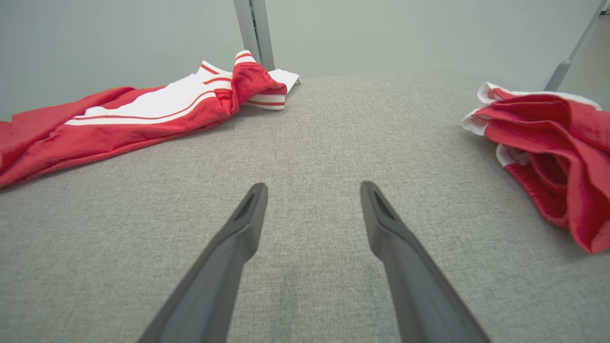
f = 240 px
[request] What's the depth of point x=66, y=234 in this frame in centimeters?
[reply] 16.9 cm
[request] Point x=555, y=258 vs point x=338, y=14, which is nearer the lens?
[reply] point x=555, y=258
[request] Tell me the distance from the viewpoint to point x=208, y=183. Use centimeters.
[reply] 19.6 cm
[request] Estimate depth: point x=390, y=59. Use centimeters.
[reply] 69.0 cm
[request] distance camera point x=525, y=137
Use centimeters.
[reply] 16.3 cm
